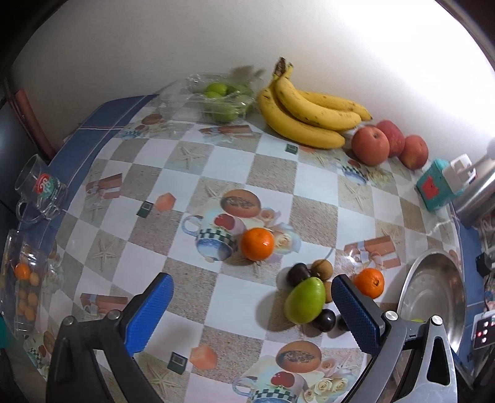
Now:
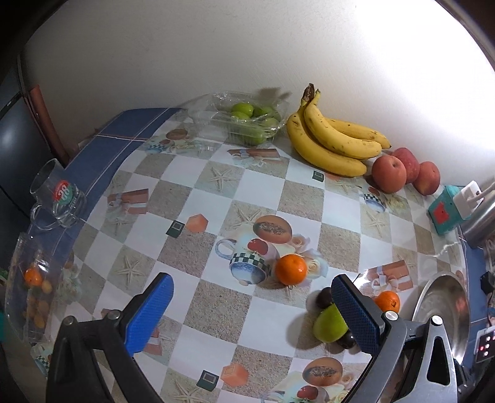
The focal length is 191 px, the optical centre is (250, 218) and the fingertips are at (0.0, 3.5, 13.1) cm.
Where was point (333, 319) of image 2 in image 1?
[304, 298]
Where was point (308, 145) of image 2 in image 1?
[280, 118]
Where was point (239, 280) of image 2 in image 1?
[205, 256]
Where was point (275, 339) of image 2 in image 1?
[244, 319]
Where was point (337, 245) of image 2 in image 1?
[311, 218]
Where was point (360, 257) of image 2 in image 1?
[338, 231]
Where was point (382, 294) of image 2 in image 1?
[363, 271]
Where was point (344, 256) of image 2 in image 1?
[319, 230]
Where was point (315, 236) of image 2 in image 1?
[286, 209]
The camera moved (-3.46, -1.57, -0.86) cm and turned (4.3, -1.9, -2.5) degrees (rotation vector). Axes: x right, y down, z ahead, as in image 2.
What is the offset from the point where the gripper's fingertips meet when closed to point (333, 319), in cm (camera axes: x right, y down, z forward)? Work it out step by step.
In image 1: (304, 298)
Lens distortion: too large to triangulate
Estimated depth: about 16.0 cm
Right of the camera: about 8.4 cm
Down from the camera: about 10.2 cm
From the fingertips = (right, down, depth) - fingertips = (8.4, 10.2, 16.0) - (0.0, 3.5, 13.1) = (8.4, 6.7, 2.9) cm
Between the fingers? no
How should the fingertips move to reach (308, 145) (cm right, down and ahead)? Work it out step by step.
In image 1: (280, 118)
Lens distortion: too large to triangulate
Estimated depth: about 30.2 cm
Right of the camera: about 10.0 cm
Down from the camera: about -12.6 cm
From the fingertips = (right, down, depth) - fingertips = (10.0, -12.6, 30.2) - (0.0, 3.5, 13.1) = (10.0, -16.1, 17.1) cm
Between the fingers? no
